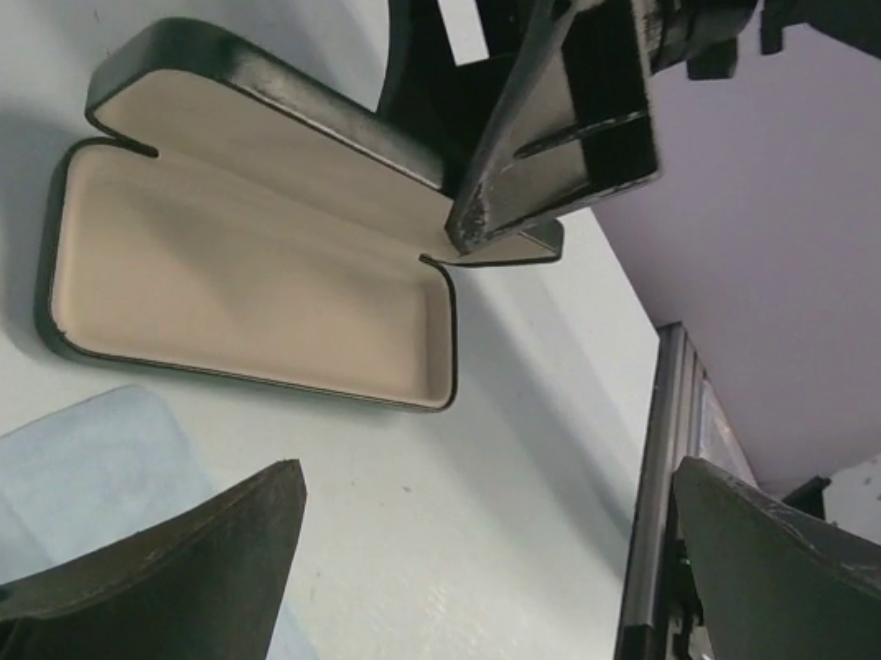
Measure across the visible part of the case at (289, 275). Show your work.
Actual size ≈ 16.7 cm
Opposite edges: (71, 150), (457, 371)
Size in the image = √((457 − 71)² + (371 − 150)²) = 445 px
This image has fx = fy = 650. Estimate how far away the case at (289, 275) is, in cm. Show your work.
Depth = focal length × actual size ÷ size in the image = 650 × 16.7 ÷ 445 = 24.4 cm
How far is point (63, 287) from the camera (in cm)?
19.0
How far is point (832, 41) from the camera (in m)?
0.522
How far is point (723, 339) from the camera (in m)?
0.730
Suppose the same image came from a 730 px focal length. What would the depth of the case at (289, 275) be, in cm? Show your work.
Depth = focal length × actual size ÷ size in the image = 730 × 16.7 ÷ 445 = 27.4 cm
